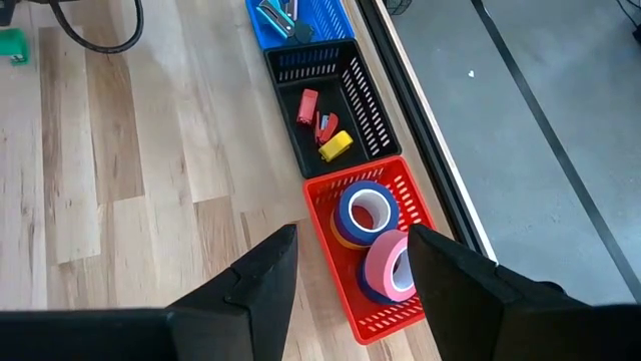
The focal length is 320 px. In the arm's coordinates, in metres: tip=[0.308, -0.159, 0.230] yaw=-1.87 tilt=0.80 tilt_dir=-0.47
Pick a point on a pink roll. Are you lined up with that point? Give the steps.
Pink roll: pixel (391, 281)
Spot straight below the gripper: (293, 295)
Error right in the image ≈ 0.081 m
Error up in the image ≈ 0.007 m
Image right, in the arm's axes = (cos(yaw), sin(yaw)) = (cos(-1.87), sin(-1.87)) = (-0.295, -0.956)
Image up, in the arm's axes = (-sin(yaw), cos(yaw)) = (0.956, -0.295)
Move = error right × image right + error up × image up = 0.081 × (-0.295, -0.956) + 0.007 × (0.956, -0.295) = (-0.017, -0.080) m
New position = tip + move = (0.308, -0.159) + (-0.017, -0.080) = (0.291, -0.239) m
Length of the move = √((-0.017)² + (-0.080)²) = 0.082 m
Lined up (within 0.02 m)? 0.082 ≥ 0.02, so no
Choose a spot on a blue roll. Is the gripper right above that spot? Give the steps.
Blue roll: pixel (366, 195)
Spot straight below the gripper: (293, 295)
Error right in the image ≈ 0.065 m
Error up in the image ≈ 0.093 m
Image right, in the arm's axes = (cos(yaw), sin(yaw)) = (cos(-1.87), sin(-1.87)) = (-0.295, -0.956)
Image up, in the arm's axes = (-sin(yaw), cos(yaw)) = (0.956, -0.295)
Move = error right × image right + error up × image up = 0.065 × (-0.295, -0.956) + 0.093 × (0.956, -0.295) = (0.070, -0.090) m
New position = tip + move = (0.308, -0.159) + (0.070, -0.090) = (0.378, -0.249) m
Length of the move = √(0.070² + (-0.090)²) = 0.114 m
Lined up (within 0.02 m)? 0.114 ≥ 0.02, so no
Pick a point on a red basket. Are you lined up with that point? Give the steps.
Red basket: pixel (377, 320)
Spot straight below the gripper: (293, 295)
Error right in the image ≈ 0.079 m
Error up in the image ≈ -0.024 m
Image right, in the arm's axes = (cos(yaw), sin(yaw)) = (cos(-1.87), sin(-1.87)) = (-0.295, -0.956)
Image up, in the arm's axes = (-sin(yaw), cos(yaw)) = (0.956, -0.295)
Move = error right × image right + error up × image up = 0.079 × (-0.295, -0.956) + (-0.024) × (0.956, -0.295) = (-0.046, -0.068) m
New position = tip + move = (0.308, -0.159) + (-0.046, -0.068) = (0.262, -0.227) m
Length of the move = √((-0.046)² + (-0.068)²) = 0.082 m
Lined up (within 0.02 m)? 0.082 ≥ 0.02, so no
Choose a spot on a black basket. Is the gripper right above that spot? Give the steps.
Black basket: pixel (322, 66)
Spot straight below the gripper: (293, 295)
Error right in the image ≈ 0.021 m
Error up in the image ≈ 0.267 m
Image right, in the arm's axes = (cos(yaw), sin(yaw)) = (cos(-1.87), sin(-1.87)) = (-0.295, -0.956)
Image up, in the arm's axes = (-sin(yaw), cos(yaw)) = (0.956, -0.295)
Move = error right × image right + error up × image up = 0.021 × (-0.295, -0.956) + 0.267 × (0.956, -0.295) = (0.249, -0.099) m
New position = tip + move = (0.308, -0.159) + (0.249, -0.099) = (0.557, -0.258) m
Length of the move = √(0.249² + (-0.099)²) = 0.268 m
Lined up (within 0.02 m)? 0.268 ≥ 0.02, so no
